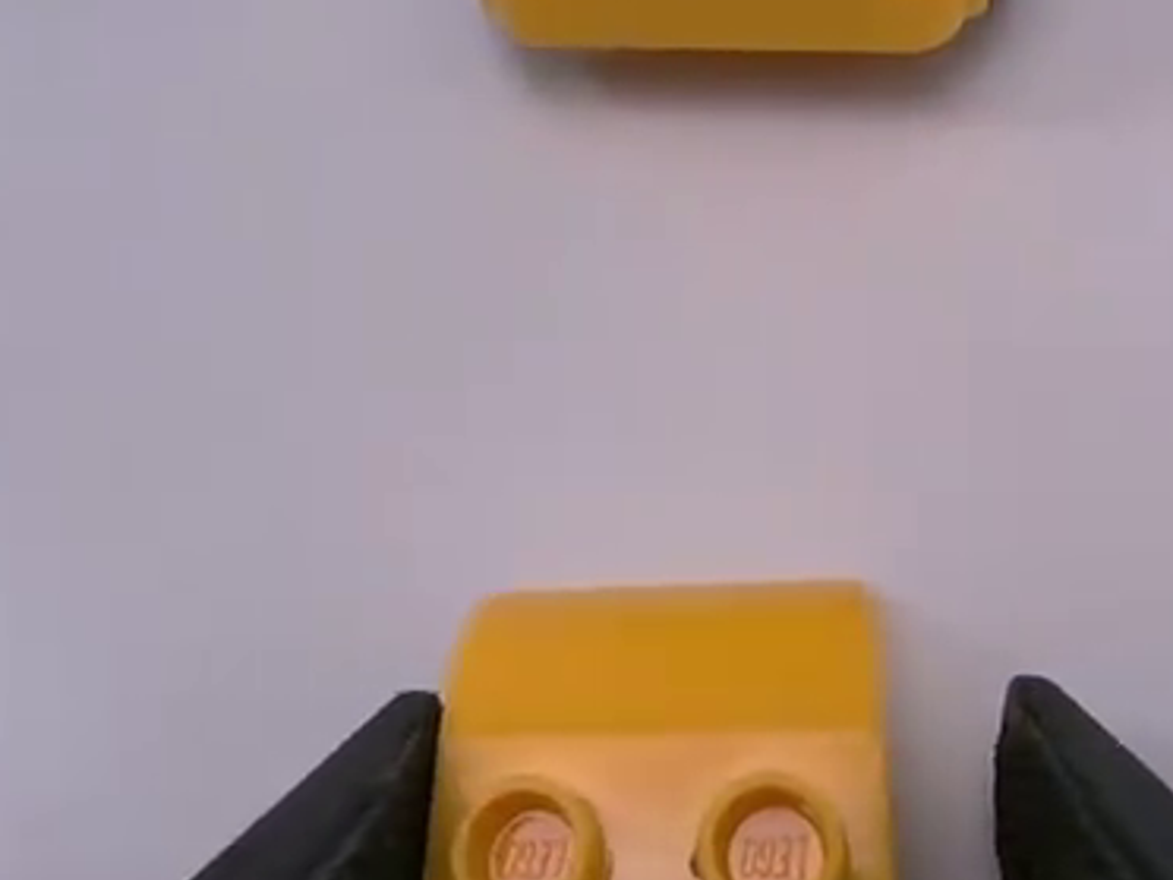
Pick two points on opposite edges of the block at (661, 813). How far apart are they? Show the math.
True span ~ 3.1 cm
Endpoints: (433, 813), (890, 813)
Apparent span = 890 - 433 = 457 px
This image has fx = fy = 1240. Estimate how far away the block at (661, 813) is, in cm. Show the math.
Depth = focal length * true span / apparent span = 1240 * 3.1 / 457 = 8.4 cm
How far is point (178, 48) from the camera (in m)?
0.16
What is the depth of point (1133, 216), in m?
0.13
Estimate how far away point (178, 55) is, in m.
0.16
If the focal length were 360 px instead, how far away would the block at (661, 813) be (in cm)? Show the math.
Depth = focal length * true span / apparent span = 360 * 3.1 / 457 = 2.4 cm
